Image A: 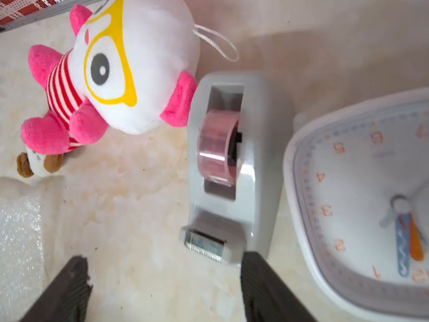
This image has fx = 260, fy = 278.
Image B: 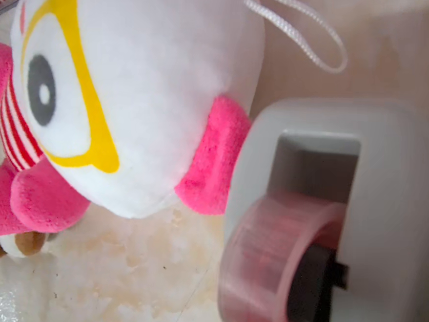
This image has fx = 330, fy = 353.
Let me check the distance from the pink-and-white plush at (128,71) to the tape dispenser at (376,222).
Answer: 81 millimetres
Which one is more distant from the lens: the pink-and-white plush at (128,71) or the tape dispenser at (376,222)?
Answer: the pink-and-white plush
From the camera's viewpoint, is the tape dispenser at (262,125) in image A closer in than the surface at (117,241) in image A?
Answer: yes
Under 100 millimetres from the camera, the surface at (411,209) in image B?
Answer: yes
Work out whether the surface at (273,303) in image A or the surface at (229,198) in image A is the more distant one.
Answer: the surface at (229,198) in image A
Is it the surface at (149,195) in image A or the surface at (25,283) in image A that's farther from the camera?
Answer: the surface at (25,283) in image A
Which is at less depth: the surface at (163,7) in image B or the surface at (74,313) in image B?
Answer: the surface at (163,7) in image B
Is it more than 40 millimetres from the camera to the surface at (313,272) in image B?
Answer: yes
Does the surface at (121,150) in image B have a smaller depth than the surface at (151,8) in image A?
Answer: yes
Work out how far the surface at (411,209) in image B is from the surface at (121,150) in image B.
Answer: 85 millimetres
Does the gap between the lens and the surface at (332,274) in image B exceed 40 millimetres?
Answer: yes
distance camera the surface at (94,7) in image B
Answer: 107 millimetres
